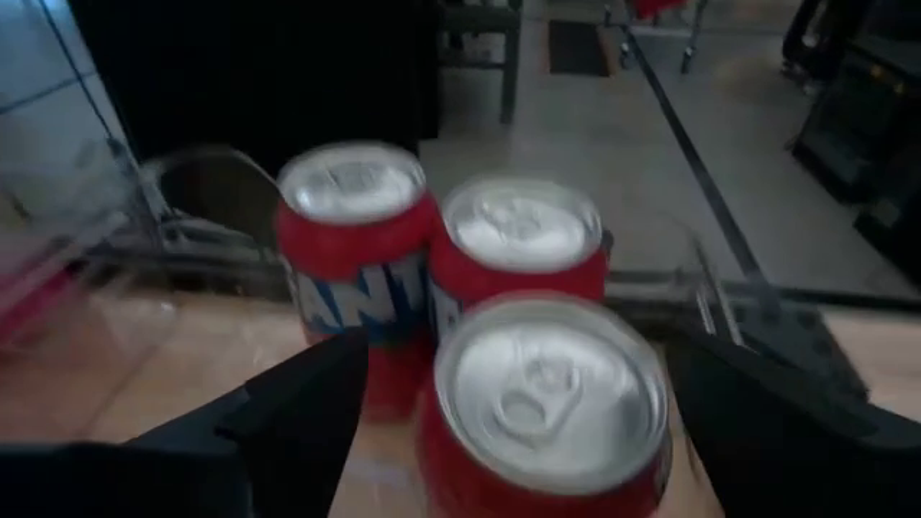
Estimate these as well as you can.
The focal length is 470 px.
In the left-right direction, the red can at pixel (515, 242) is displaced from the claw by 0.3 inches to the right.
The approach depth from the fingertips to the red can at pixel (515, 242) is about 2.1 inches.
